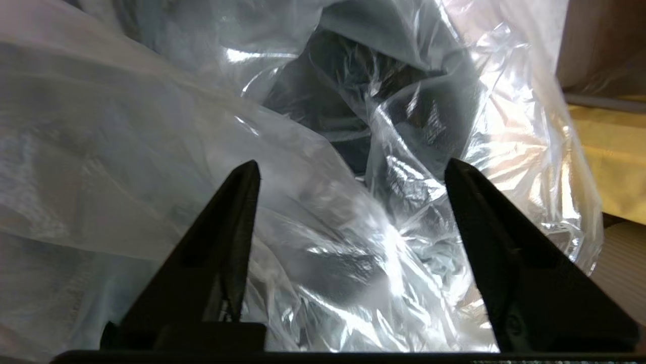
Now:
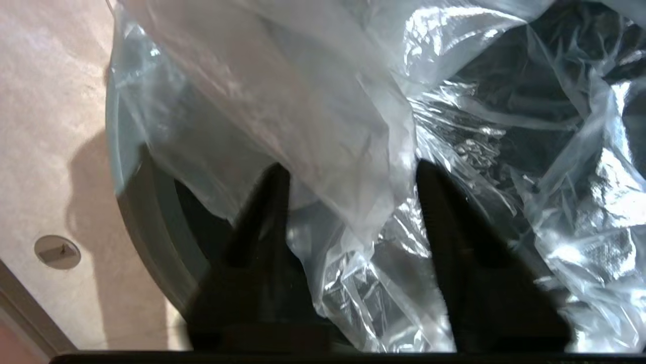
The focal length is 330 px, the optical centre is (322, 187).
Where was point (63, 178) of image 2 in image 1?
out of view
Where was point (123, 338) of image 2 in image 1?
out of view
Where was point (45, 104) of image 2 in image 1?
out of view
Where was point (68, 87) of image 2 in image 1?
out of view
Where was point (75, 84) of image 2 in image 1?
out of view
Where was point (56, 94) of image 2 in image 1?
out of view
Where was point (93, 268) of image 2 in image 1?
out of view
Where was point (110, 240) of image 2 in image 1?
out of view
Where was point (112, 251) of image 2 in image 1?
out of view
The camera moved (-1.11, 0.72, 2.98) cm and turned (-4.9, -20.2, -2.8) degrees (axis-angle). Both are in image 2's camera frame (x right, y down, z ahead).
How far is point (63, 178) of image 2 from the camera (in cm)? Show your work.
Match in image 1: out of view, so can't triangulate
Estimated depth ≈ 43.8 cm
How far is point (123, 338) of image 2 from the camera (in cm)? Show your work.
Match in image 1: out of view, so can't triangulate
Estimated depth ≈ 55.8 cm
